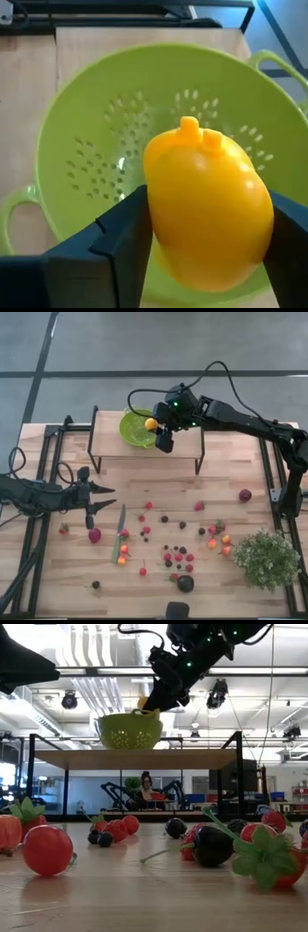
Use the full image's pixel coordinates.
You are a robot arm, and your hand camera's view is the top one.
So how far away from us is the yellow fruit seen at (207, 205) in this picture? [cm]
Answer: 8.0 centimetres
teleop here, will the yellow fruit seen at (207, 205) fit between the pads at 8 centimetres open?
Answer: Yes
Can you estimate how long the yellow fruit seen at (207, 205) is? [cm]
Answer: 5.7 centimetres
